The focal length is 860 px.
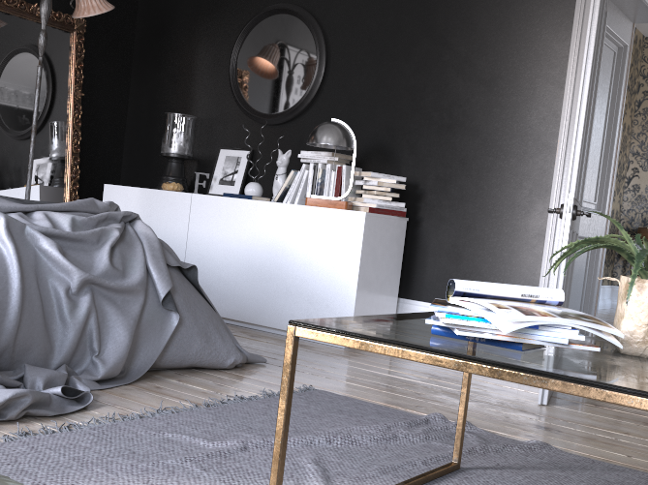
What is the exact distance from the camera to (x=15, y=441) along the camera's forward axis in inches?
106

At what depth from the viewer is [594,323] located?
195cm

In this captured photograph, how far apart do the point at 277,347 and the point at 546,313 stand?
11.2 feet

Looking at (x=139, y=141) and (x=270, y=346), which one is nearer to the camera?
(x=270, y=346)

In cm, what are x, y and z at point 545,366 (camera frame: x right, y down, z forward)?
(46, 26, 177)

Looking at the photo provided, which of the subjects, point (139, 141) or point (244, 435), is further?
point (139, 141)

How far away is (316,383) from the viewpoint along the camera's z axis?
4219mm

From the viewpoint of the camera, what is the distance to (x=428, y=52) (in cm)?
593

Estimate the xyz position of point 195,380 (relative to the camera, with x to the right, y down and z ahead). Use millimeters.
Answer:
(-597, 642, 3959)

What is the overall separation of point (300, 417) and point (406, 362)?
1.88m

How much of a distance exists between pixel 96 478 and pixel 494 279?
12.0 feet

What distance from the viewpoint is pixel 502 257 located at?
18.3ft

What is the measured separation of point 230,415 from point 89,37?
472cm

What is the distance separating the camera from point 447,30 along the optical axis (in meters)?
5.86

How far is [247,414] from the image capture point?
3393mm

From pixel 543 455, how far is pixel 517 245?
240cm

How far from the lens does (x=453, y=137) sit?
579cm

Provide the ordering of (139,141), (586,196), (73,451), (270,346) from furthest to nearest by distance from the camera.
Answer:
(139,141), (586,196), (270,346), (73,451)

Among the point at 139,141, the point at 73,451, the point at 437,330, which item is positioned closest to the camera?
the point at 437,330

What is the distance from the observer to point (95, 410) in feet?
10.5

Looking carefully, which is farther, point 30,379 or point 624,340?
point 30,379

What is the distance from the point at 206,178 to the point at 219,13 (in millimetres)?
1338

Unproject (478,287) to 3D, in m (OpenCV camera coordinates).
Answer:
(0.38, 0.11, 2.08)
